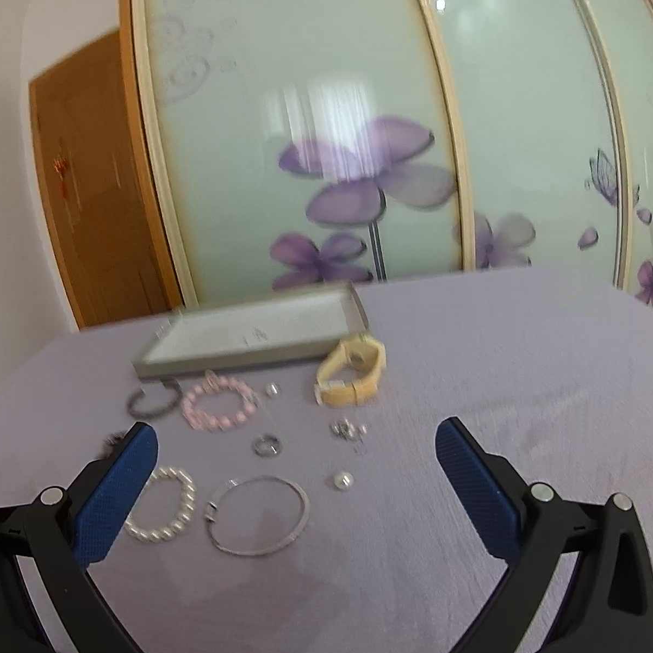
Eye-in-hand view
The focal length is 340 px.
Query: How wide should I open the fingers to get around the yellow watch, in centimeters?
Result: 5.8
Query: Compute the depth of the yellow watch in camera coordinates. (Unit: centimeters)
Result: 33.4
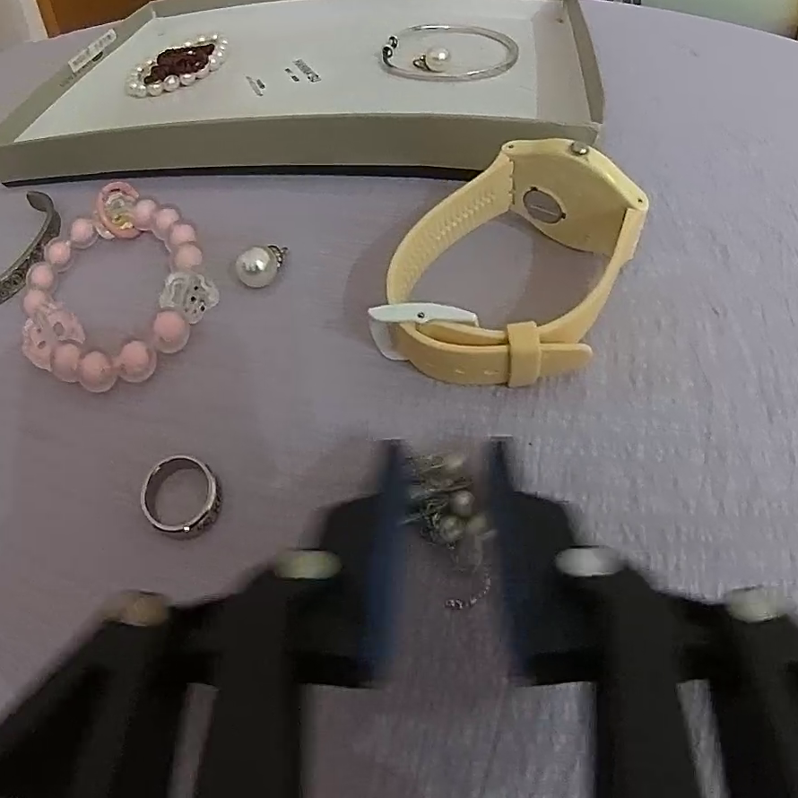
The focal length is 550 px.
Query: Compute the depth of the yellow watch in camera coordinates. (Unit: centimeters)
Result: 15.7
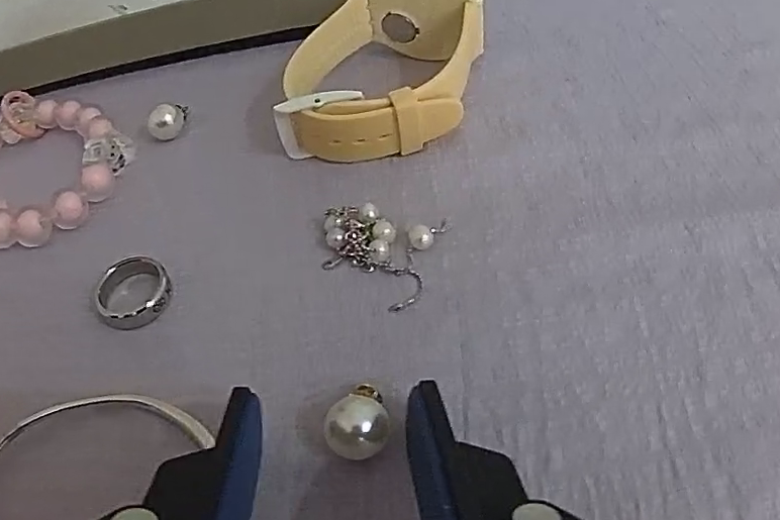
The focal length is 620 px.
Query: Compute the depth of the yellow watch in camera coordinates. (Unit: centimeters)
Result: 20.9
